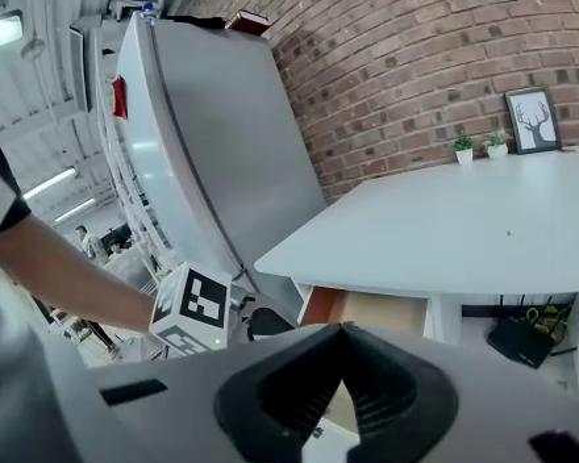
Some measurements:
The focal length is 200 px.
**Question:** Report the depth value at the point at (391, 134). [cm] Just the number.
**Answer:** 63.5

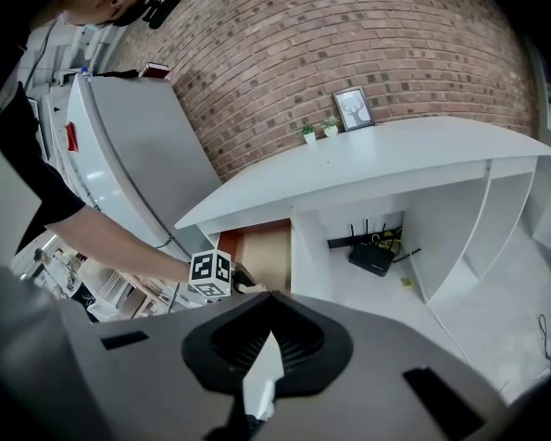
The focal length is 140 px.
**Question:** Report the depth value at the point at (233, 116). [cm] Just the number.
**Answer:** 68.4

